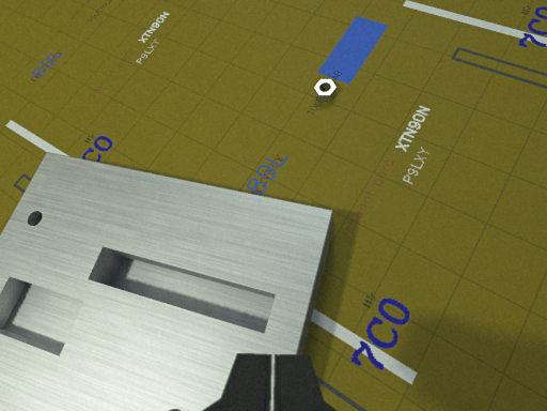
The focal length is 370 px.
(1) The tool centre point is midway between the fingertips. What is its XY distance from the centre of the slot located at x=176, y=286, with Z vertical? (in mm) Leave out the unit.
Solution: 79
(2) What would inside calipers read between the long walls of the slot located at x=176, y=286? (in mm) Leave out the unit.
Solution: 20
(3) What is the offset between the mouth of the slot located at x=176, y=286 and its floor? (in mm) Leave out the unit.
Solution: 22
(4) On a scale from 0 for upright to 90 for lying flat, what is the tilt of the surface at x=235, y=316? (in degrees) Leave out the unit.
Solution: 90
